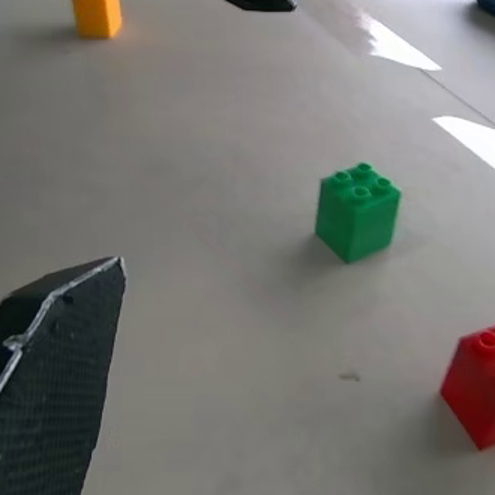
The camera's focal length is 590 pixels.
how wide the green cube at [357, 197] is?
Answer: 3.9 centimeters.
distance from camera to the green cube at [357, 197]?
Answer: 28.0 centimeters.
